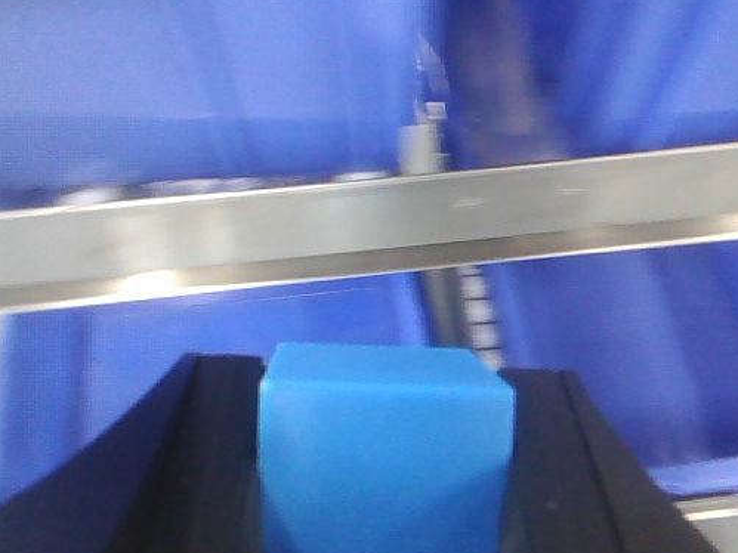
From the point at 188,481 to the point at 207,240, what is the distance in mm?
327

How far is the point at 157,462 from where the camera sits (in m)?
0.084

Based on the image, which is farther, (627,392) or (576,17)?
(627,392)

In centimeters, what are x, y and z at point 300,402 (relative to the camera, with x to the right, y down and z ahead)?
(-0.9, 1.6, 9.3)

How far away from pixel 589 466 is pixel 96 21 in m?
0.315

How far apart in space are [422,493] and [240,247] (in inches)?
12.92

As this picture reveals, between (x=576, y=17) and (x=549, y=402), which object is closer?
(x=549, y=402)

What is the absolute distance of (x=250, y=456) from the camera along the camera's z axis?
0.092 meters

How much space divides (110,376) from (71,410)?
5.5 cm

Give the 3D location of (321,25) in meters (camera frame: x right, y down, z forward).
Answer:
(-0.023, -0.120, 0.347)

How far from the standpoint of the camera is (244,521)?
0.083m

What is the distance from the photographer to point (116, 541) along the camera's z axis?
70 mm

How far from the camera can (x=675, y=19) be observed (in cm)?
36.3

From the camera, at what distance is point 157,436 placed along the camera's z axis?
0.285 feet

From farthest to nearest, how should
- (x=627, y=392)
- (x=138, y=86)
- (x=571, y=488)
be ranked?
(x=627, y=392) → (x=138, y=86) → (x=571, y=488)

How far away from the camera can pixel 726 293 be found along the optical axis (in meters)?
0.919

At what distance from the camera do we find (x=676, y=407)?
2.896ft

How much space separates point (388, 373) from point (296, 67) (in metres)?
0.301

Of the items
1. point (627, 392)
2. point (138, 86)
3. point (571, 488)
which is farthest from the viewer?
point (627, 392)

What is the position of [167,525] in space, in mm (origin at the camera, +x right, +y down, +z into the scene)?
(-22, 27, 81)

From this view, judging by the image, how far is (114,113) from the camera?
0.391 meters

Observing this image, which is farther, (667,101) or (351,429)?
(667,101)
